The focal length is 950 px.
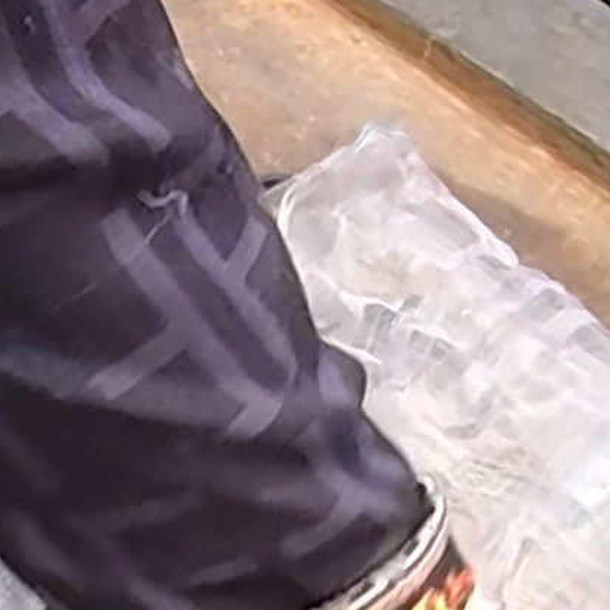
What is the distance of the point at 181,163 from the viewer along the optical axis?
0.164 m

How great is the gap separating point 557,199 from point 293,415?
30.44 inches

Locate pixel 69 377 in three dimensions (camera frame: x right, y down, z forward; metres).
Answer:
(-0.039, 0.012, 0.159)

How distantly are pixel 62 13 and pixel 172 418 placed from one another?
0.231ft

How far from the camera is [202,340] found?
17.4 cm

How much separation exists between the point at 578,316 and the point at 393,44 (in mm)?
521

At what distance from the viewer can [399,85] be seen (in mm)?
1005

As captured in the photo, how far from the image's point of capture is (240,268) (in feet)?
0.597

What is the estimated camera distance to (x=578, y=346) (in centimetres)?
59.5

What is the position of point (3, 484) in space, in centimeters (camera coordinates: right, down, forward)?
(-5.5, 3.2, 17.6)

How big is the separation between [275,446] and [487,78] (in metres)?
0.845

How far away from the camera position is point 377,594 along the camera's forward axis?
0.674 ft

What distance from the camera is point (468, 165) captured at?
0.928 meters

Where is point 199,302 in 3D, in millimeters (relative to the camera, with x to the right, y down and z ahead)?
(-19, -1, 173)

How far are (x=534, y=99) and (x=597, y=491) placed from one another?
1.698 feet

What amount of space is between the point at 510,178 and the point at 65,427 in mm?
813

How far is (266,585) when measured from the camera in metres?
0.198

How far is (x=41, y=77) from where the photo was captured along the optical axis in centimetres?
14.5
